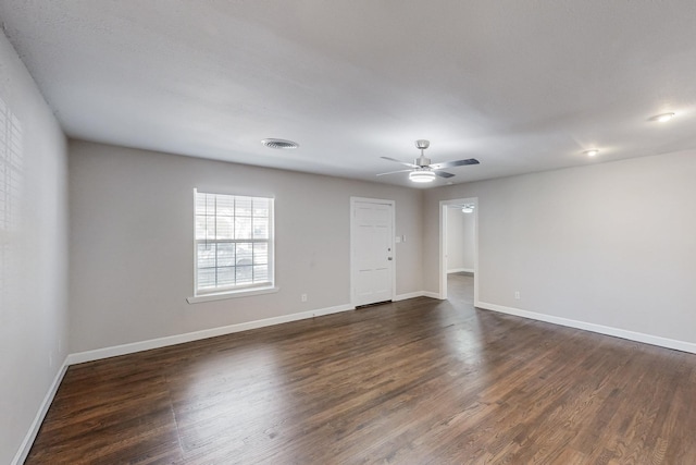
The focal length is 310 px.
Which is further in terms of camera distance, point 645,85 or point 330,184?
point 330,184

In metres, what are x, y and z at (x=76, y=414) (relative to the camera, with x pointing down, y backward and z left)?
(1.45, -2.46, 2.16)

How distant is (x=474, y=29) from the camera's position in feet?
5.18

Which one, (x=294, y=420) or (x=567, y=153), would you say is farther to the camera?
(x=567, y=153)

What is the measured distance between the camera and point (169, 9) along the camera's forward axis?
1439 mm

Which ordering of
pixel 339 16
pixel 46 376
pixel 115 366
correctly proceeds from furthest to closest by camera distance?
pixel 115 366, pixel 46 376, pixel 339 16

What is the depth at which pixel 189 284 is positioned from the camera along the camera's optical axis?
4137 millimetres

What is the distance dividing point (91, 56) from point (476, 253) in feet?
19.5

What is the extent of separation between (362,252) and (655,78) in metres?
4.58

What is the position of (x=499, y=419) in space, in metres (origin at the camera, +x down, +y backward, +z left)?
(1.44, -2.38, -1.17)

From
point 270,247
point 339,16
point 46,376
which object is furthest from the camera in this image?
point 270,247

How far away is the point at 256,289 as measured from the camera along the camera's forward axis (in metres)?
4.70

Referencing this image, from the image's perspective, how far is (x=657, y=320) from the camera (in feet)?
13.1

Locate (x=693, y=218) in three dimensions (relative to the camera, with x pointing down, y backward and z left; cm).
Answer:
(-17, -377, -421)

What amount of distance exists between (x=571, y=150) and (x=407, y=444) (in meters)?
3.78

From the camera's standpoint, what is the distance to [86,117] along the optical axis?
2777mm

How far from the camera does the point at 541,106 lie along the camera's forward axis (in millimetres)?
2496

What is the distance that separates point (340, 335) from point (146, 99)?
11.4 feet

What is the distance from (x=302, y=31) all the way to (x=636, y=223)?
4947 millimetres

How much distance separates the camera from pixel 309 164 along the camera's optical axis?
4.64 meters

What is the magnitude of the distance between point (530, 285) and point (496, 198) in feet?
5.32

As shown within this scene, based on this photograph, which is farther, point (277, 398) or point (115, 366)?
point (115, 366)

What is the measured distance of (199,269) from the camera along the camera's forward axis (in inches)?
169
